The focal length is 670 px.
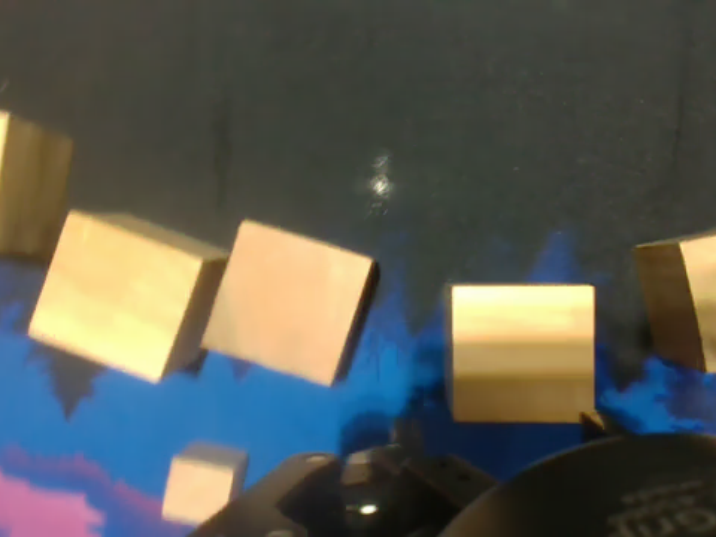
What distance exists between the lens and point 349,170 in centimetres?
34.5

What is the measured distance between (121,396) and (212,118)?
0.491 ft

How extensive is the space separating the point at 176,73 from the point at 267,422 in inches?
7.25

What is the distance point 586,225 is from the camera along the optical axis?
0.339 meters

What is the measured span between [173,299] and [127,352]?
30mm

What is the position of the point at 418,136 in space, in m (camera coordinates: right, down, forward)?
(0.031, -0.067, 0.343)

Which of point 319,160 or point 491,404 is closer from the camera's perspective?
point 491,404

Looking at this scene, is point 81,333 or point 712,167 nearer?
point 81,333

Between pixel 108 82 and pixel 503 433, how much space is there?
27.0 cm

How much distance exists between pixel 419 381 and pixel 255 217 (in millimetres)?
119

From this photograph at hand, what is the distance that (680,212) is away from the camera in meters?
0.337

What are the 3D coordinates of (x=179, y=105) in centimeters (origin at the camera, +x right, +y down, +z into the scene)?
(-9.1, -8.3, 34.9)

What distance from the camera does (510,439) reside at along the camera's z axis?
0.342 m

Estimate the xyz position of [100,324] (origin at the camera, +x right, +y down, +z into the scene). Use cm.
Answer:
(-10.9, 2.4, 29.2)

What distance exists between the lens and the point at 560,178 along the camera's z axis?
0.340 meters

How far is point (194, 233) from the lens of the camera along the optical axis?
34.9 centimetres

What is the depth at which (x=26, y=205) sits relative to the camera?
0.319 m

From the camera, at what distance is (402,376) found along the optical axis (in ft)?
1.131

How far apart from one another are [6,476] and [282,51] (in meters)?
0.260

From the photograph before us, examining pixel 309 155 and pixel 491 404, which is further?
pixel 309 155

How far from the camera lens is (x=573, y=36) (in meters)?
0.340
